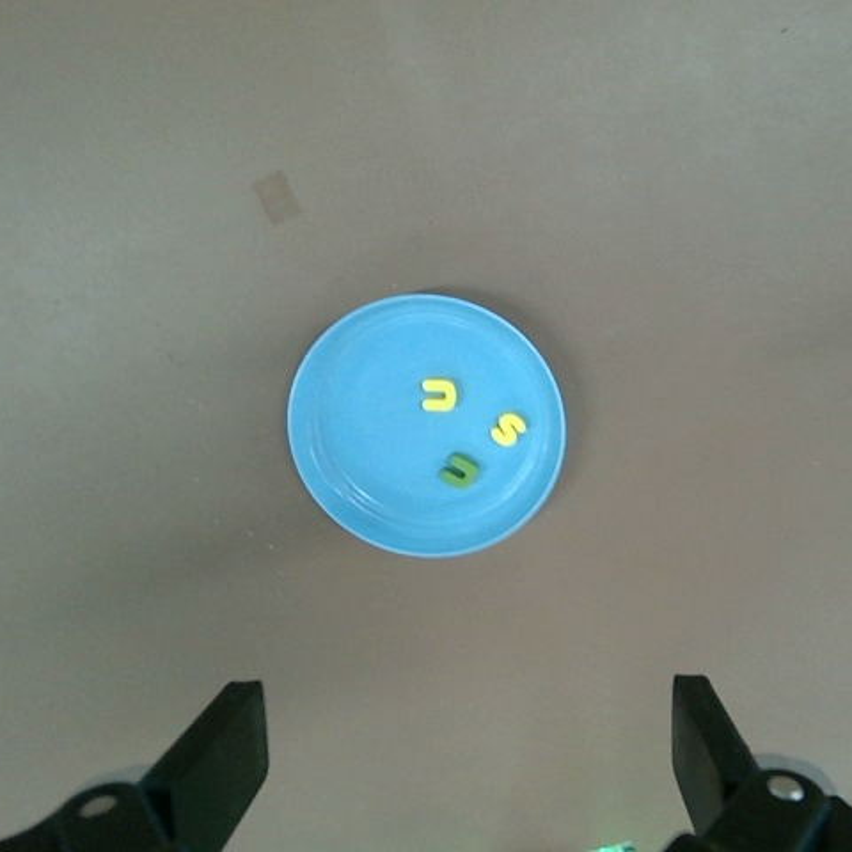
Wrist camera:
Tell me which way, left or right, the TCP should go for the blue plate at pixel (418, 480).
left
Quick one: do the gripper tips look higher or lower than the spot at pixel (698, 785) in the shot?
higher
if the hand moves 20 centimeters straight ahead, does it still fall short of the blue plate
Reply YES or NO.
YES
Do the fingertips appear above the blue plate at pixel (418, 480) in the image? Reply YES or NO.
NO
